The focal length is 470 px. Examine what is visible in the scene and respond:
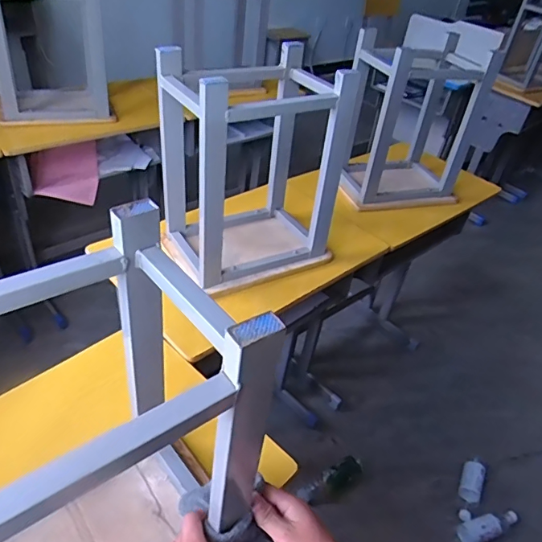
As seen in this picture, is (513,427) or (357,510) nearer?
(357,510)

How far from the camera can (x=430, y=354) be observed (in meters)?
1.922

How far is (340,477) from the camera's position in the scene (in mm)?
1407

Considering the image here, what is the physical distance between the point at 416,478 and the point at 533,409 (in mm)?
658

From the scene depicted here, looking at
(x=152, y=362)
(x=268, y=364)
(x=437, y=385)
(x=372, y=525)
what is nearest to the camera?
(x=152, y=362)

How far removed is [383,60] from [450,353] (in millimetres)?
1268

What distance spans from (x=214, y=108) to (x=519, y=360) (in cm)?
183.5

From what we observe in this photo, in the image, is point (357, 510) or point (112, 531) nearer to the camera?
point (112, 531)

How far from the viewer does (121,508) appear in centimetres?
60.0

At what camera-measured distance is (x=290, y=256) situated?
1.014 meters

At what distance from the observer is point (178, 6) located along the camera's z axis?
1810mm

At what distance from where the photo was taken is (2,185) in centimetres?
155.5

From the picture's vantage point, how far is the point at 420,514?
138.8 cm

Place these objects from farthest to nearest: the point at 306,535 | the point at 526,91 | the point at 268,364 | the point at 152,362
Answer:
the point at 526,91
the point at 268,364
the point at 152,362
the point at 306,535

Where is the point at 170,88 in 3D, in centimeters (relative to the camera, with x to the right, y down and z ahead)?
(-17.3, -31.5, 81.4)

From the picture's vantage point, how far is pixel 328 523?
4.284ft

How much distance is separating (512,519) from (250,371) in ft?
2.937

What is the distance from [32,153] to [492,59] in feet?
4.435

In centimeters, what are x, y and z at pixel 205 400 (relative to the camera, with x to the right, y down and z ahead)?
(-4.7, 9.3, 33.6)

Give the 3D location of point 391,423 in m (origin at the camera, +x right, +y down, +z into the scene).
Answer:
(0.416, 0.527, 1.629)

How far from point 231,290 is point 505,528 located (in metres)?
1.115

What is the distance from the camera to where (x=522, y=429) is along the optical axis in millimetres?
1748

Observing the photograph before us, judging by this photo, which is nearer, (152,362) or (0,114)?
(152,362)
